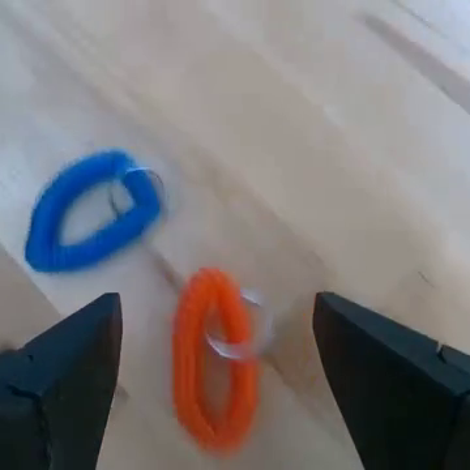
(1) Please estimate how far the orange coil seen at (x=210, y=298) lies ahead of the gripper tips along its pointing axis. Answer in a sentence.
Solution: Looking down the gripper's axis, the fingertips are behind the orange coil seen at (x=210, y=298) by 38 mm.
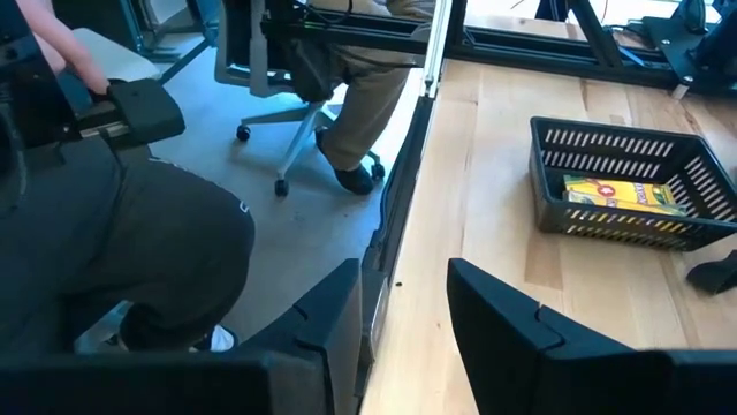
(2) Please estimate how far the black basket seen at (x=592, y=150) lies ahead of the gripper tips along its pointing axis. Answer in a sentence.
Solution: Looking down the gripper's axis, the fingertips are behind the black basket seen at (x=592, y=150) by 262 mm.
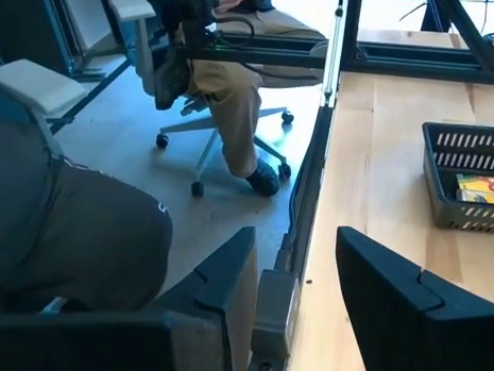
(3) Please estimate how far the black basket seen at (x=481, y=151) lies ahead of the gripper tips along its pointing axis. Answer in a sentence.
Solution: Looking down the gripper's axis, the fingertips are behind the black basket seen at (x=481, y=151) by 255 mm.
